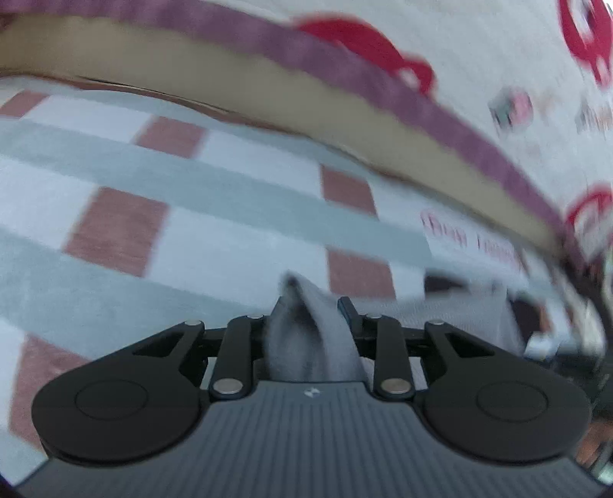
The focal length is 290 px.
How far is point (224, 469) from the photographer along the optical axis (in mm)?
35

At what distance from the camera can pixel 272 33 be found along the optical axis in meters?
0.27

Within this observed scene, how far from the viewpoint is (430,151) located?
0.40 meters

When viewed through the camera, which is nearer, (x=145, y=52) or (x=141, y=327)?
(x=141, y=327)

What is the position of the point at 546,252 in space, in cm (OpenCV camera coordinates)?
(65.2, 3.9, 58.4)

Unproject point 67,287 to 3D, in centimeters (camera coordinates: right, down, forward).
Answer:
(-18.0, 3.7, 15.3)

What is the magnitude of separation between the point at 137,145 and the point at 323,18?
25.7cm

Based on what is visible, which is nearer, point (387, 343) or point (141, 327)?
point (387, 343)

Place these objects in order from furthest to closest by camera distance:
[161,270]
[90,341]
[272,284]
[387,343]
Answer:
[272,284] → [161,270] → [90,341] → [387,343]

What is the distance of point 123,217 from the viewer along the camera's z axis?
213 millimetres

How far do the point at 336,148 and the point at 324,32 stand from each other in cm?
17.0

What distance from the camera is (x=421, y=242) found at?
1.263 feet

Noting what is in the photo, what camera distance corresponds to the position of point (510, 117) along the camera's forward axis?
13.24 inches

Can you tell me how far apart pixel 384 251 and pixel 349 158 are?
156 millimetres

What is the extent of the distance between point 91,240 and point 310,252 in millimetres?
205

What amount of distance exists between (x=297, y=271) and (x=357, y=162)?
0.23 m

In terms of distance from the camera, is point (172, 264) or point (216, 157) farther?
point (216, 157)

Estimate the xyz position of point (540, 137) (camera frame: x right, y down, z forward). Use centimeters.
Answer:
(40.6, -17.6, 35.3)

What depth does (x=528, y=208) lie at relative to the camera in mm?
472

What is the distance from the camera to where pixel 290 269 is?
0.26 meters

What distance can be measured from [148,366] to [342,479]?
0.06 metres

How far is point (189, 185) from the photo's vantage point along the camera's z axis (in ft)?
0.88

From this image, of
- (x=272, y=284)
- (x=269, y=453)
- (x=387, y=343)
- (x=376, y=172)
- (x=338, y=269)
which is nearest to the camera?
(x=269, y=453)
